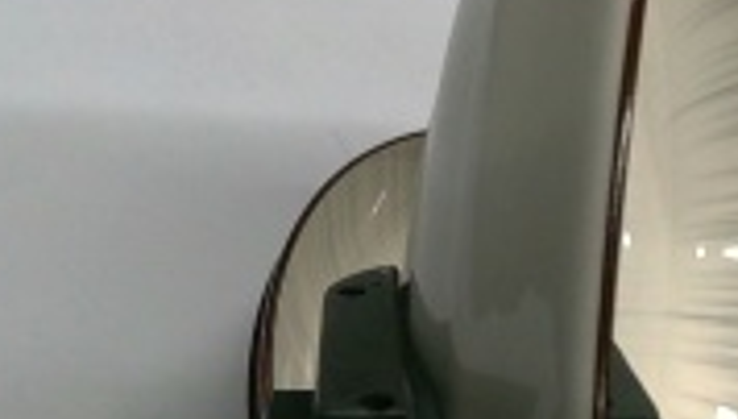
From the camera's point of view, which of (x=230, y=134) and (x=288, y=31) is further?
(x=288, y=31)

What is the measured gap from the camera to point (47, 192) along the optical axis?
0.676ft

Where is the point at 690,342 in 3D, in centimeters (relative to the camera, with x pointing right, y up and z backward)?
(7.5, -3.1, -21.0)

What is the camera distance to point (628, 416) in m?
0.083

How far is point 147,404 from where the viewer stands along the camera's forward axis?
0.182 metres

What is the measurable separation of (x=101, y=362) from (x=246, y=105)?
3.95 inches

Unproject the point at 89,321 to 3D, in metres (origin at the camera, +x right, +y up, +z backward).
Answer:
(-0.059, -0.024, -0.188)

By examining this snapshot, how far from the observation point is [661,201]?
0.684 ft

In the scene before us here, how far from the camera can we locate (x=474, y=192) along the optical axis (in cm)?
8.0

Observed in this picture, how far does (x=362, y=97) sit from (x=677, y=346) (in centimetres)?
12.9

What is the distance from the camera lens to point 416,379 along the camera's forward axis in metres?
0.089

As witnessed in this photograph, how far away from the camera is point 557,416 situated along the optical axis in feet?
0.235

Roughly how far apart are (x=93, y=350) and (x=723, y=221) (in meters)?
0.145

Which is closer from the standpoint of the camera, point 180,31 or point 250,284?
point 250,284

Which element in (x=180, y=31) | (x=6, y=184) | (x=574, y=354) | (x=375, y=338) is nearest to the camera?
(x=574, y=354)

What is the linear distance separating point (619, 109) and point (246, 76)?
0.206 metres

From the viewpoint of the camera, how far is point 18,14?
0.789ft

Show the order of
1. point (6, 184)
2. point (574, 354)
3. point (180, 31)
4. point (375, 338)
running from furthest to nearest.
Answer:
point (180, 31)
point (6, 184)
point (375, 338)
point (574, 354)

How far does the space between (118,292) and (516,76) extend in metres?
0.140

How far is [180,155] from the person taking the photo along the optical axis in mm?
235

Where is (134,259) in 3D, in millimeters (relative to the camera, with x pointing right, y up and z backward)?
(-54, -12, -206)
